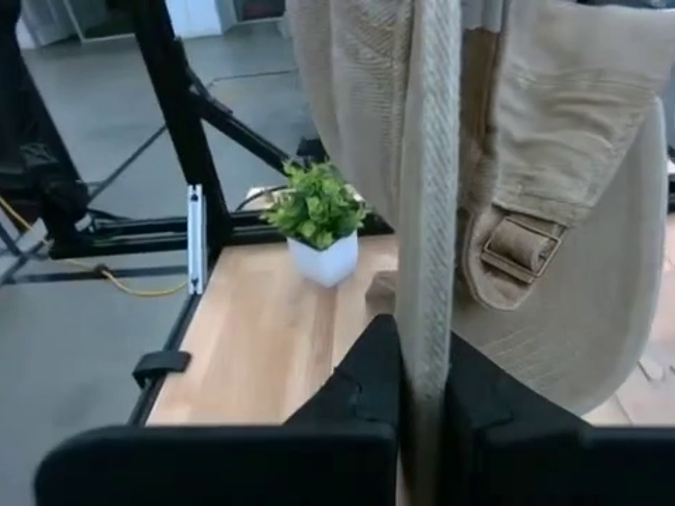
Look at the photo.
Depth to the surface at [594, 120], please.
0.149 m
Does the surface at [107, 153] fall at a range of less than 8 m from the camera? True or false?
true
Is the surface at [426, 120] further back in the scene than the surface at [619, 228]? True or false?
false
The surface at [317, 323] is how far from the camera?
0.548 m
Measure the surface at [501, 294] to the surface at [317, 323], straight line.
0.411 m
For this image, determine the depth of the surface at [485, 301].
0.149 m
